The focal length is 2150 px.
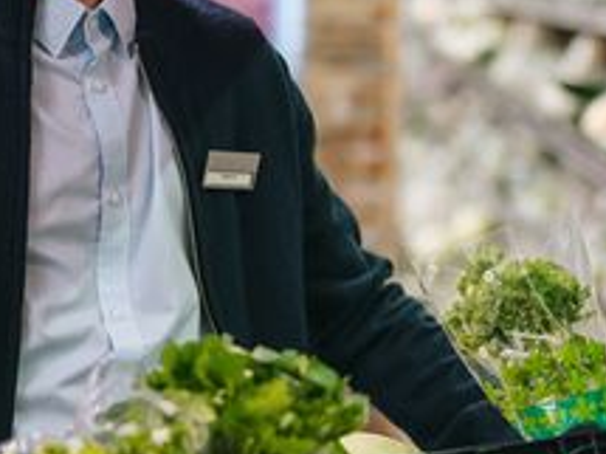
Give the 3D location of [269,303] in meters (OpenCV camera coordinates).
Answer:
(-0.03, 0.08, 2.18)

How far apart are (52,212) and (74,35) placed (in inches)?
7.5

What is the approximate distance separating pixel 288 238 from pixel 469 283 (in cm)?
21

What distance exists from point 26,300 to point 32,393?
89 mm

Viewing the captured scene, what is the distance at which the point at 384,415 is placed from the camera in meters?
2.36

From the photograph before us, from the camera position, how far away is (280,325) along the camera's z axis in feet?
7.16

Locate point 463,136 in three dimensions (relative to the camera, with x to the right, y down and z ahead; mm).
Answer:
(624, -350, 8344)

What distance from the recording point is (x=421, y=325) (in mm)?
2257

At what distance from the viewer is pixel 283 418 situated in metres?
1.64

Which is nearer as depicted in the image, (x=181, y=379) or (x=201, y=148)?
(x=181, y=379)

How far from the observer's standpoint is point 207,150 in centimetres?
214

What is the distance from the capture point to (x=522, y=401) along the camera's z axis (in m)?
2.09

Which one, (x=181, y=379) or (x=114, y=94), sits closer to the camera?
(x=181, y=379)

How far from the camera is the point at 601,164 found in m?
4.67

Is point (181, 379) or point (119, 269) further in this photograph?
point (119, 269)

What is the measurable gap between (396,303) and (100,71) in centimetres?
41

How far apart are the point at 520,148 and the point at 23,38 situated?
5258 millimetres

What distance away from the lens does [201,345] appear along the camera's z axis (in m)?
1.68

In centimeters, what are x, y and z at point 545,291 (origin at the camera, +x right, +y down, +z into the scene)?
(24, 6, 215)

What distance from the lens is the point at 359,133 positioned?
9.50 meters

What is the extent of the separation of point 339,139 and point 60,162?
292 inches
